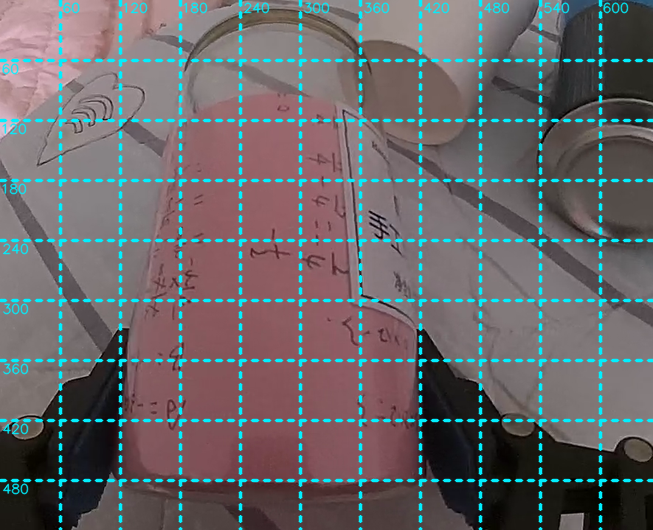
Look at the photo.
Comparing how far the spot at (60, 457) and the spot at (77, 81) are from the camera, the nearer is the spot at (60, 457).
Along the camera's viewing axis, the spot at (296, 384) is eight centimetres out.
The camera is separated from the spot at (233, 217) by nine centimetres.
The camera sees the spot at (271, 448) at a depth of seven centimetres.
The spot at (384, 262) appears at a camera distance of nine centimetres.
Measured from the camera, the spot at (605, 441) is eleven centimetres away.
